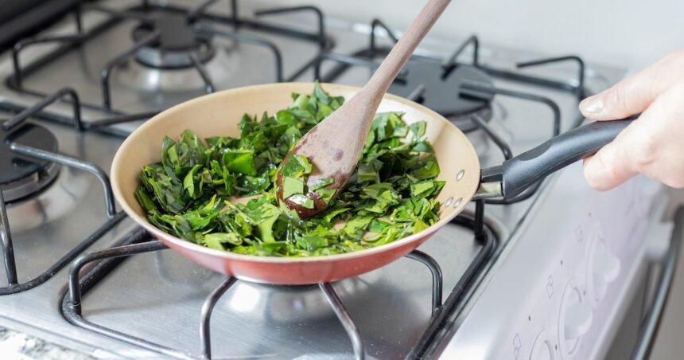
Operator: Compute the depth of the pan rim in camera coordinates.
Robot: about 79.3 cm
Operator: Relative to the camera, is the frying pan nearer than the burner cap at x=442, y=87? Write 1 for yes and 0 for no.
Robot: 1
Operator: Is the spot at pixel x=446, y=91 in front of the spot at pixel x=400, y=150, as seen from the camera? Write 1 for yes and 0 for no.
Robot: 0
